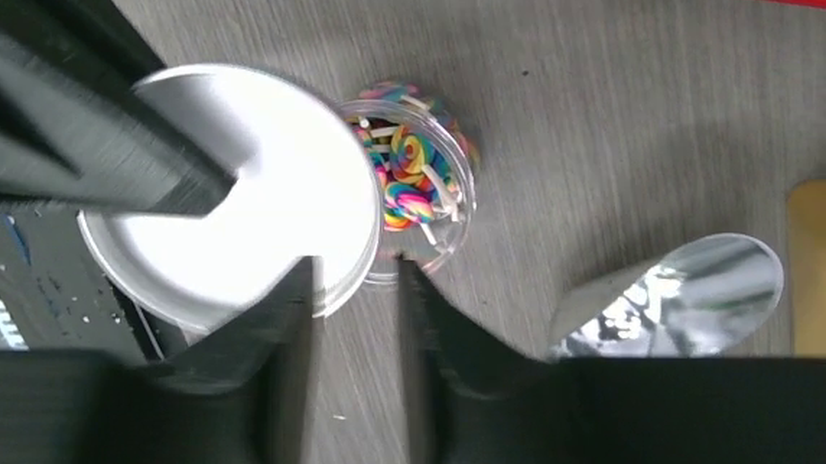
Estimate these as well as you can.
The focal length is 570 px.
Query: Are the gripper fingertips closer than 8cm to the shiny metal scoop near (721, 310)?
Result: no
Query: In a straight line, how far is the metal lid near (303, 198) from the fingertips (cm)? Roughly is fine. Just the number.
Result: 3
